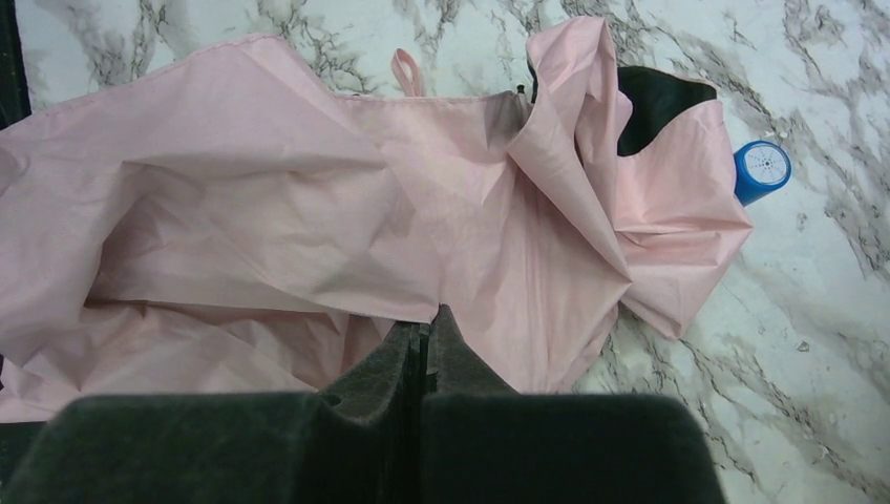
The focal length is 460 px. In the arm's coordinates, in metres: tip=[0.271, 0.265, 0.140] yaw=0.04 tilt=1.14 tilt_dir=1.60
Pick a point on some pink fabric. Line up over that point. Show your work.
Pink fabric: pixel (249, 214)
Where the gripper would land: (431, 312)
Offset right in the picture ≈ -0.042 m
Offset up in the picture ≈ 0.017 m
Picture right, in the arm's axes = (cos(yaw), sin(yaw)) = (cos(0.04), sin(0.04)) = (0.999, 0.040)
Picture up, in the arm's axes = (-sin(yaw), cos(yaw)) = (-0.040, 0.999)
Move = offset right * picture right + offset up * picture up = -0.042 * (0.999, 0.040) + 0.017 * (-0.040, 0.999) = (-0.043, 0.015) m
Goal = tip + move = (0.271, 0.265) + (-0.043, 0.015) = (0.228, 0.280) m
Distance to move = sqrt((-0.043)^2 + 0.015^2) = 0.046 m
Already lined up (within 0.02 m)? 0.046 >= 0.02, so no
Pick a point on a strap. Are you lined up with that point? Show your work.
Strap: pixel (412, 83)
Where the gripper would land: (431, 312)
Offset right in the picture ≈ -0.017 m
Offset up in the picture ≈ 0.175 m
Picture right, in the arm's axes = (cos(yaw), sin(yaw)) = (cos(0.04), sin(0.04)) = (0.999, 0.040)
Picture up, in the arm's axes = (-sin(yaw), cos(yaw)) = (-0.040, 0.999)
Move = offset right * picture right + offset up * picture up = -0.017 * (0.999, 0.040) + 0.175 * (-0.040, 0.999) = (-0.024, 0.174) m
Goal = tip + move = (0.271, 0.265) + (-0.024, 0.174) = (0.247, 0.439) m
Distance to move = sqrt((-0.024)^2 + 0.174^2) = 0.176 m
Lined up (within 0.02 m)? 0.176 >= 0.02, so no
